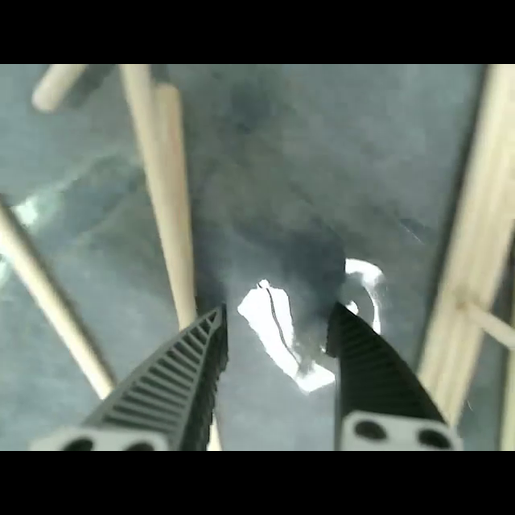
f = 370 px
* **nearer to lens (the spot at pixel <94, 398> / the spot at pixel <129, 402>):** spot at pixel <129, 402>
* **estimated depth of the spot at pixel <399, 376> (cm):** 9.0
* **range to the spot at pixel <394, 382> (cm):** 8.8
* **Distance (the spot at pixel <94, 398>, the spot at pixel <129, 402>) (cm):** 7.4
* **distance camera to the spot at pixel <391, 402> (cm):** 8.3
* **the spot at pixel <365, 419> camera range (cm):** 7.6
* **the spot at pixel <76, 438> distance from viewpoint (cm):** 7.3
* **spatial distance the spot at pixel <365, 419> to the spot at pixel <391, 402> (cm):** 1.0
